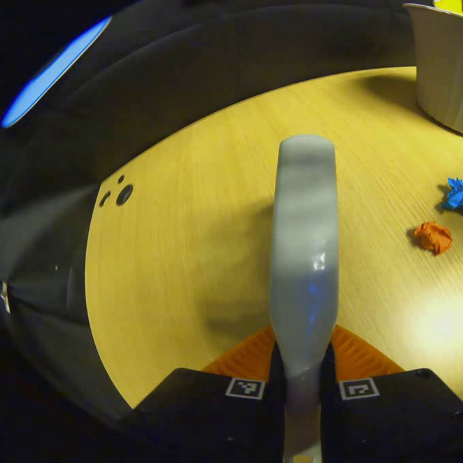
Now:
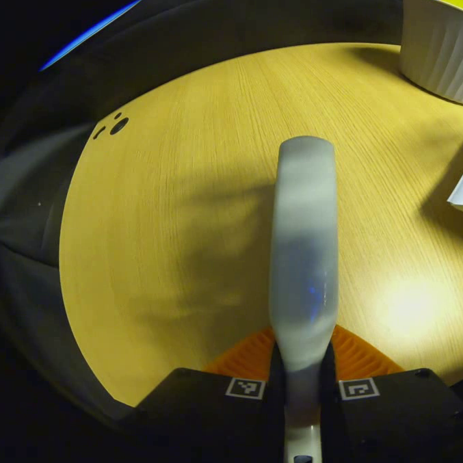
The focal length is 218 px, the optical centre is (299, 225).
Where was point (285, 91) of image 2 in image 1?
hidden
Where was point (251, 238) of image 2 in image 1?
hidden
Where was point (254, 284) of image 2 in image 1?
hidden
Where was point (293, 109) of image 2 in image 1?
hidden
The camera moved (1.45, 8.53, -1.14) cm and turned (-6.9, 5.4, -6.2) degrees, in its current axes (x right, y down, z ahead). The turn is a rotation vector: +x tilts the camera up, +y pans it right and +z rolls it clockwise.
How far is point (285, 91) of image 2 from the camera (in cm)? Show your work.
Same point in image 1: hidden, so can't triangulate
Depth by eye ≈ 23.0 cm
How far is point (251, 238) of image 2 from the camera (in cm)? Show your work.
Same point in image 1: hidden, so can't triangulate
Depth by eye ≈ 17.6 cm
